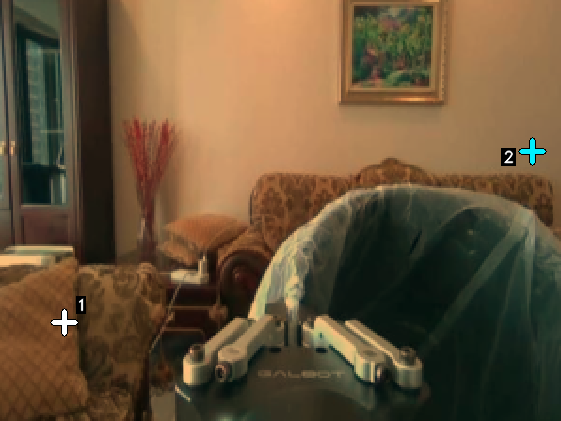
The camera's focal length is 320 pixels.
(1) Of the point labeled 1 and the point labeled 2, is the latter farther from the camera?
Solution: yes
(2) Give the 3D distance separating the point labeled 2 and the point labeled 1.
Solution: 312 cm
